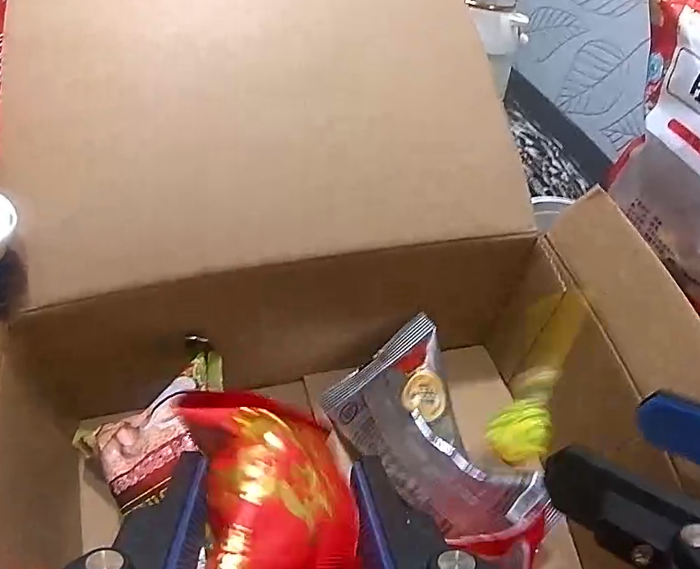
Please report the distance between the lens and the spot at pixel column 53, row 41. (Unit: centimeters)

17.8

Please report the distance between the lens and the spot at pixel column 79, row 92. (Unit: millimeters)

179

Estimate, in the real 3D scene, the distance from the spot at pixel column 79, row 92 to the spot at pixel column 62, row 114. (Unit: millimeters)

12

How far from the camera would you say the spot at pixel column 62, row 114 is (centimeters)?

17.6

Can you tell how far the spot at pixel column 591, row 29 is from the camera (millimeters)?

534

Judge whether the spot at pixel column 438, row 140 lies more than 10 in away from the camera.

no

